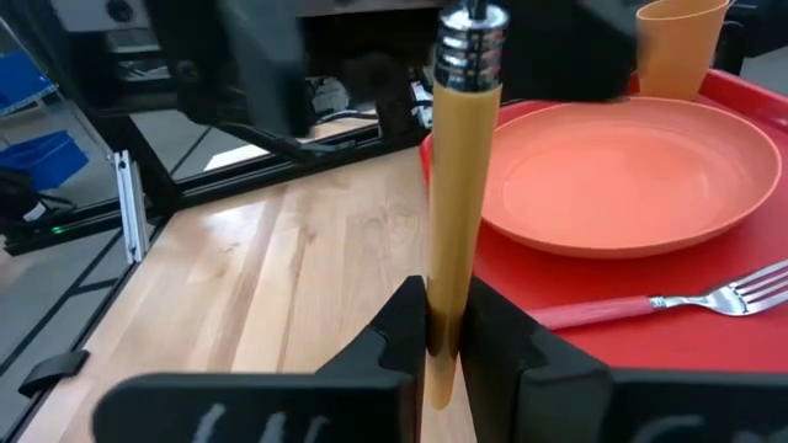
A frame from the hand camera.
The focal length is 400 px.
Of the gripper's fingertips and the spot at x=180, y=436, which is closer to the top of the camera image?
The gripper's fingertips.

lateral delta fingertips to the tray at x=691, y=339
Right by 17.0 cm.

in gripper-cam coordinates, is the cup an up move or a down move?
Up.

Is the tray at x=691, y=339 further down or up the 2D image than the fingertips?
Down.

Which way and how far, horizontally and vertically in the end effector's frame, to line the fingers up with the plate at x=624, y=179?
Right by 20.2 cm / down by 3.4 cm.

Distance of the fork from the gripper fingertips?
26.1 cm.

